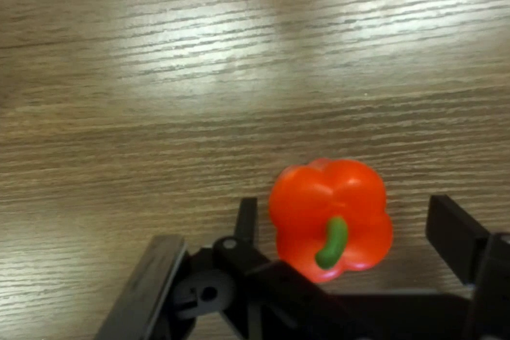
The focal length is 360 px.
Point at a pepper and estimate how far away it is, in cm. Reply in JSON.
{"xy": [330, 218], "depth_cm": 14.4}
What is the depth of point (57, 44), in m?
0.187
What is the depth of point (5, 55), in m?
0.187
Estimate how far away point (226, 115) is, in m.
0.190
